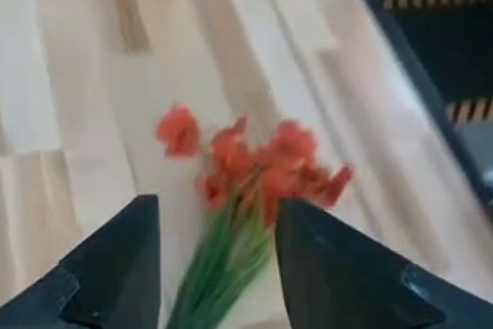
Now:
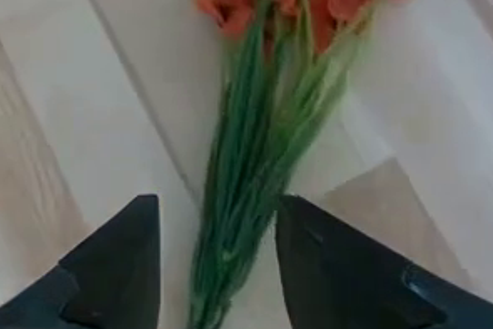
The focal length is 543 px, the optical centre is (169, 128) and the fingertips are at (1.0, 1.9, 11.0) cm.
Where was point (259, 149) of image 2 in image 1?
[215, 281]
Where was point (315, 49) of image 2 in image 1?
[262, 227]
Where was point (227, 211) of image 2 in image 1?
[187, 315]
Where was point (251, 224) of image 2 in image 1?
out of view
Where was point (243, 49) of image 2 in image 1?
[217, 216]
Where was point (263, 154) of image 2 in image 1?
[217, 285]
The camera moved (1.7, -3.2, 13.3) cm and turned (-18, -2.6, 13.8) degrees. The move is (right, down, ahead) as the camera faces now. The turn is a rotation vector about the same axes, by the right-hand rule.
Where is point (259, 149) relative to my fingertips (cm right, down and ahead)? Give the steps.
Same point in image 1: (215, 281)
Lens distortion: small
Corrected for the turn = (215, 281) rotated by (18, 2.6, -13.8) degrees = (252, 91)
Shift in y = 91 - 149 = -58 px
Pixels from centre = 91 - 128 = -37 px
Depth = (focal length · move down - pixels from centre · move ahead) / shift = (543 · (-3.2) - (-37) · 13.3) / (-58) = (-1737.6 - (-492.1)) / (-58) = -1245.5 / (-58) = 21.5 cm
Right of the camera = (x - centre x) · depth / focal length = (259 - 169) · 21.5 / 543 = 3.6 cm
Down from the camera = (y - centre y) · depth / focal length = (149 - 128) · 21.5 / 543 = 0.8 cm
Offset = (right, down, depth) - fingertips = (3.6, 0.8, 21.5) - (1.0, 1.9, 11.0) = (2.6, -1.1, 10.5) cm
Between the fingers? no
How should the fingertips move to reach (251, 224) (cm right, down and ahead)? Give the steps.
Same point in image 1: out of view, so can't triangulate
Depth ≈ 22.1 cm
Right of the camera = (x - centre x) · depth / focal length = (251 - 169) · 22.1 / 543 = 3.3 cm
Down from the camera = (y - centre y) · depth / focal length = (224 - 128) · 22.1 / 543 = 3.9 cm
Offset = (right, down, depth) - fingertips = (3.3, 3.9, 22.1) - (1.0, 1.9, 11.0) = (2.3, 2.0, 11.1) cm
Between the fingers? no
